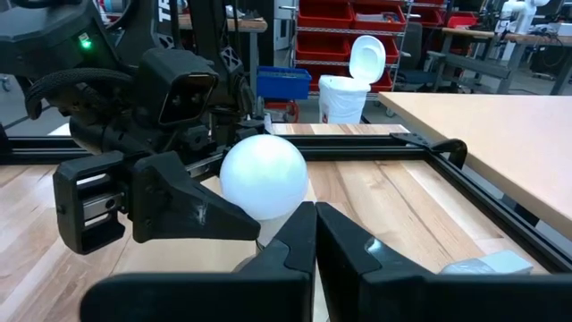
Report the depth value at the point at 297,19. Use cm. Roughly 264 cm.
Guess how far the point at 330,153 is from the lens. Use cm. Maybe 50 cm.
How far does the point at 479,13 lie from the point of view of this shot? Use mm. It's roughly 3122 mm from the lens.
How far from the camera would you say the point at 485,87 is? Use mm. 3067 mm or so.
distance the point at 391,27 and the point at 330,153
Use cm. Looks like 276 cm.
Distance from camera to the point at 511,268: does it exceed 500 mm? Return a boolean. False
